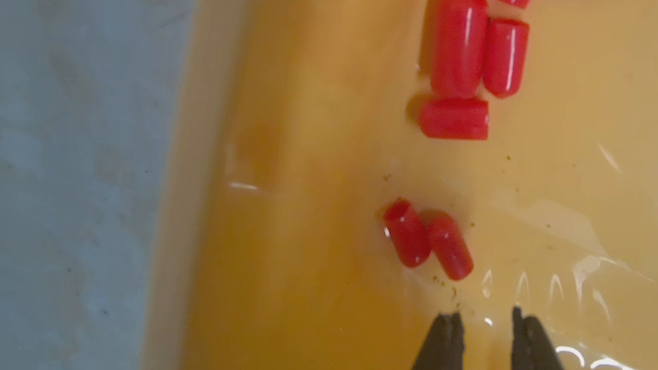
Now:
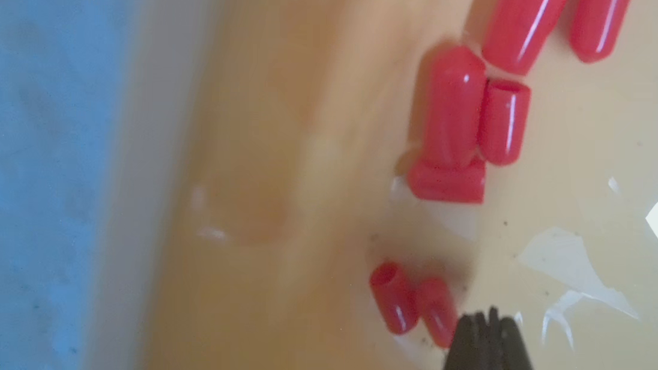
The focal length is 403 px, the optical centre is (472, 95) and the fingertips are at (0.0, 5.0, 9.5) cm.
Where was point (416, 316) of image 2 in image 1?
[428, 250]
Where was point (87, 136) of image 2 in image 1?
[115, 100]
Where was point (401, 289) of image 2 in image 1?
[413, 225]
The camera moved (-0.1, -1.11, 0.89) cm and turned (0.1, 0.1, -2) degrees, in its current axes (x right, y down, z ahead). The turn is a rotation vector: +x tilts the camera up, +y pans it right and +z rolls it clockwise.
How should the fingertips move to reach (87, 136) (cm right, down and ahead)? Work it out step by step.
Same point in image 1: (115, 100)
Lens distortion: small
With the camera's turn undone = (115, 100) rotated by (-0.1, -0.1, 2) degrees = (114, 88)
Shift in y = 88 - 136 = -48 px
Pixels from centre = 88 - 95 = -7 px
Depth = (focal length * move down - pixels from centre * move ahead) / shift = (403 * (-1.11) - (-7) * 0.89) / (-48) = (-447.33 - (-6.23)) / (-48) = -441.1 / (-48) = 9.2 cm
Right of the camera = (x - centre x) * depth / focal length = (87 - 472) * 9.2 / 403 = -8.8 cm
Down from the camera = (y - centre y) * depth / focal length = (136 - 95) * 9.2 / 403 = 0.9 cm
Offset = (right, down, depth) - fingertips = (-8.8, 0.9, 9.2) - (0.0, 5.0, 9.5) = (-8.8, -4.1, -0.3) cm
Between the fingers? no
